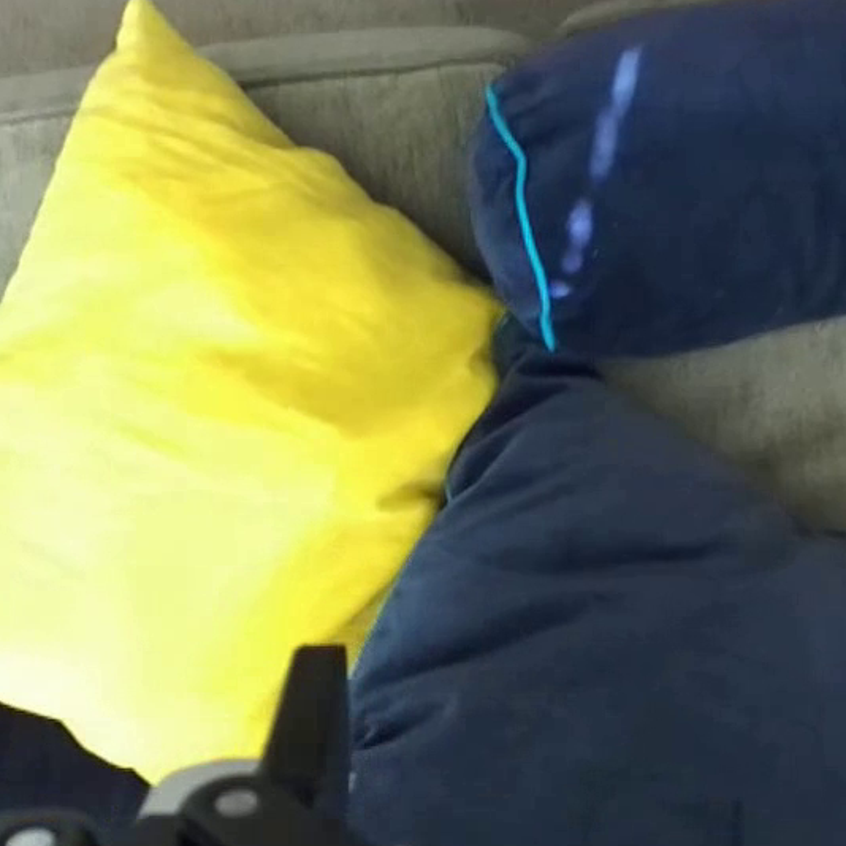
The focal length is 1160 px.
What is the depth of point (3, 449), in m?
0.662
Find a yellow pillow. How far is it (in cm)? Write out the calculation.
Position in the image: (219, 398)
Edge pixels: (56, 717), (329, 159)
Size in the image = √((329 - 56)² + (717 - 159)²) = 621 px
Real size ≈ 36.0 cm
Depth = focal length × real size / size in the image = 1160 × 36.0 / 621 = 67.2 cm
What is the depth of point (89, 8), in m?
1.155
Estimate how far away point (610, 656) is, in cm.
56.0
